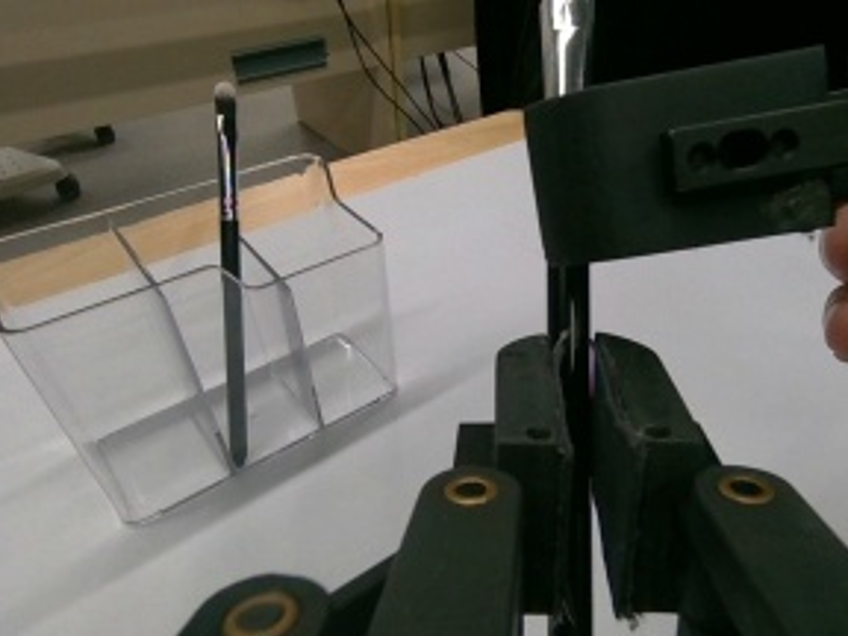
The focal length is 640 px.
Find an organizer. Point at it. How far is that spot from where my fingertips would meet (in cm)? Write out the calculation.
Where the fingertips would meet: at (566, 389), depth ≈ 11.2 cm
Organizer: at (119, 348), depth ≈ 20.4 cm
Ahead = object depth - fingertip depth = 20.4 - 11.2 = 9.2 cm
Right of the fingertips ≈ -13.5 cm
Down from the fingertips ≈ -0.7 cm
Straight-line distance = √(ahead² + right² + down²) = √(9.2² + (-13.5)² + (-0.7)²) = 16.4 cm
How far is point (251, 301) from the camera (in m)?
0.227
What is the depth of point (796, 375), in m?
0.327
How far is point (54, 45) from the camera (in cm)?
112.1
